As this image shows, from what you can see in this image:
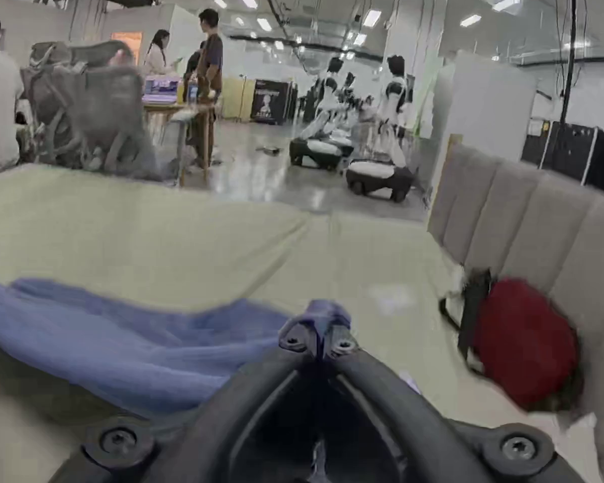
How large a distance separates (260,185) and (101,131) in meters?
1.821

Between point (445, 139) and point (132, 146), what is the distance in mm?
2738

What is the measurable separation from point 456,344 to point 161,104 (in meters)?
2.025

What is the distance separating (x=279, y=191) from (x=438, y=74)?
8.330ft

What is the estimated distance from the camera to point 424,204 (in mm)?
2874

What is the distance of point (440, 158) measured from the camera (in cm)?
261.4

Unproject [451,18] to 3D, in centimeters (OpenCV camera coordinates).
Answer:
(313.6, -465.2, 419.2)

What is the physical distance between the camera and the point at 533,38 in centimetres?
396.9

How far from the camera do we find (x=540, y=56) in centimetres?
418.6

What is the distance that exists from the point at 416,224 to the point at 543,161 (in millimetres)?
3662

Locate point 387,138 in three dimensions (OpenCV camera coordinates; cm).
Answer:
(88.3, -105.0, 273.0)

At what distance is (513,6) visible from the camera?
3605 mm

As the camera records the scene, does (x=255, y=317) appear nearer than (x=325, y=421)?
No

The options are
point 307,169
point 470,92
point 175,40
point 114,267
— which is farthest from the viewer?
point 175,40

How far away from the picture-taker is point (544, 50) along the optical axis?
4.014 meters

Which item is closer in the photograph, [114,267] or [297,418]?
[297,418]

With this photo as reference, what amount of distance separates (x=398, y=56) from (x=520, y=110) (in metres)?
1.452

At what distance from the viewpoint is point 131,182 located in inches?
39.56

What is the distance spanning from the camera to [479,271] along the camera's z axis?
1.557 feet

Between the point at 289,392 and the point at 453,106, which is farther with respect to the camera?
the point at 453,106

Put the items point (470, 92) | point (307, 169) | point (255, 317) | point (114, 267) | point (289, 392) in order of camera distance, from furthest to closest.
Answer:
point (307, 169), point (470, 92), point (114, 267), point (255, 317), point (289, 392)

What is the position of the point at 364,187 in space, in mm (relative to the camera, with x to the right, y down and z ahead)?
(635, -547, 2819)

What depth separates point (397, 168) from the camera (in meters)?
2.772
